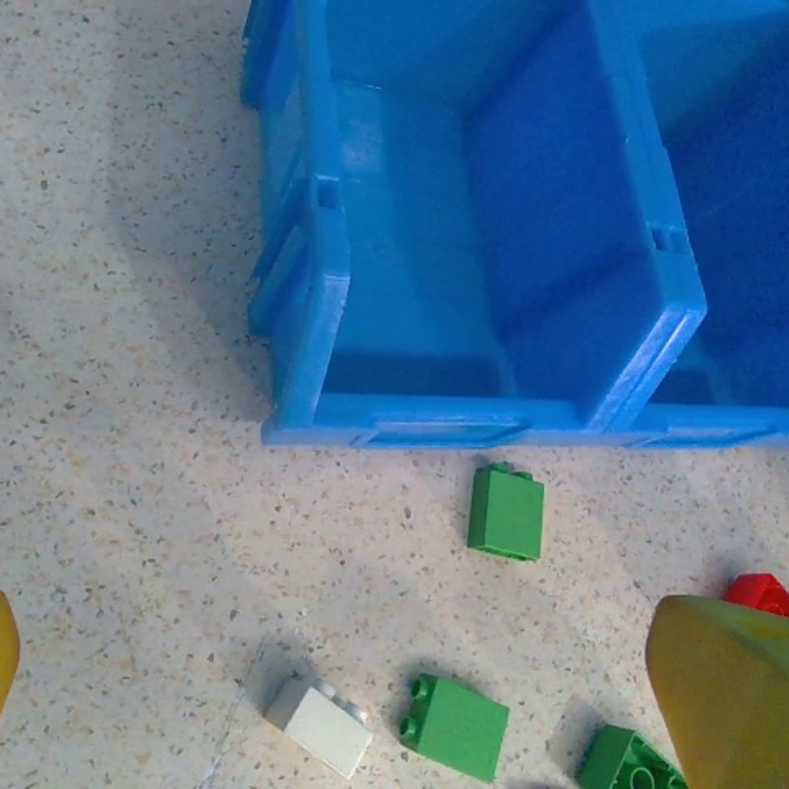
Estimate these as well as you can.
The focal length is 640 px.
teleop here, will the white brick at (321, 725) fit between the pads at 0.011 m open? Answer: No.
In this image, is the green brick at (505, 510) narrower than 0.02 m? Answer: No.
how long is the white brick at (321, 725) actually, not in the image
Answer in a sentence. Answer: The actual length of the white brick at (321, 725) is close to 0.041 m.
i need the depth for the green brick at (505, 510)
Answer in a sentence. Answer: The depth of the green brick at (505, 510) is 0.310 m.
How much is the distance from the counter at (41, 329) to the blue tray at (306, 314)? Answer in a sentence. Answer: The direct distance between the counter at (41, 329) and the blue tray at (306, 314) works out to 0.135 m.
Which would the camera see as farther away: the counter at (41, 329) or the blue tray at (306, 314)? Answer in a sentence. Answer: From the camera's viewpoint, the farther of the counter at (41, 329) and the blue tray at (306, 314) is the counter.
